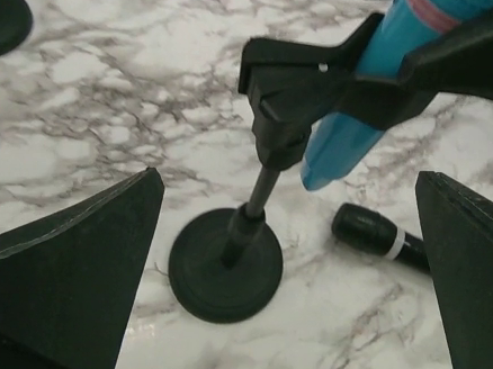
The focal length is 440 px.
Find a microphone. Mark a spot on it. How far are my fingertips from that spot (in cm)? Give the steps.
Where the fingertips would meet: at (291, 183), depth ≈ 14.9 cm
Microphone: at (360, 228), depth ≈ 45.1 cm
Forward = object depth − fingertip depth = 45.1 − 14.9 = 30.2 cm
Right of the fingertips ≈ 5.8 cm
Down from the fingertips ≈ 8.5 cm
Distance = √(forward² + right² + down²) = √(30.2² + 5.8² + 8.5²) = 31.9 cm
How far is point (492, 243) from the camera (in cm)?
9.0
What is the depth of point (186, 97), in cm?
51.4
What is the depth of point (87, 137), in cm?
45.4
